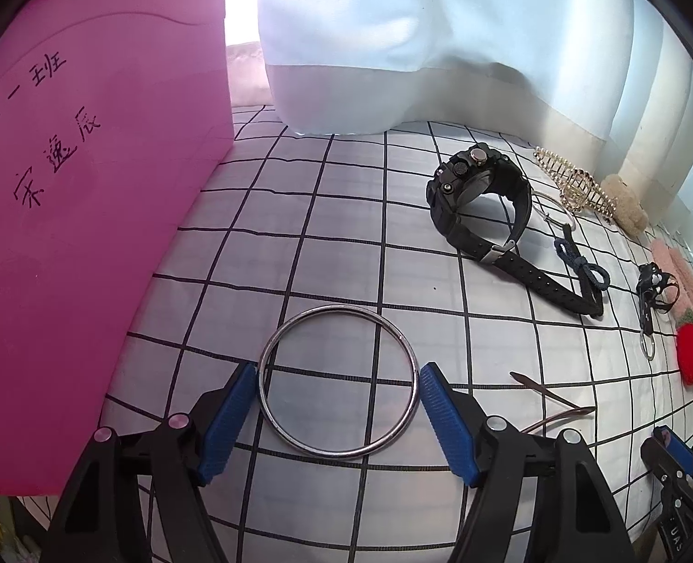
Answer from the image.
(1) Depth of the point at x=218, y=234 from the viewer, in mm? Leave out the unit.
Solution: 163
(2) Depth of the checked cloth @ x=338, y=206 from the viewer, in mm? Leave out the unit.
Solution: 180
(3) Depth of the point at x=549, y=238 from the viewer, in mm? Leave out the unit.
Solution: 178
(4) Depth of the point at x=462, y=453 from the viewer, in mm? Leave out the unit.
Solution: 65
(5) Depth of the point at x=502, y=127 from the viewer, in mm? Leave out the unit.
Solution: 270
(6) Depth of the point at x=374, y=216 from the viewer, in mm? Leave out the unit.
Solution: 176
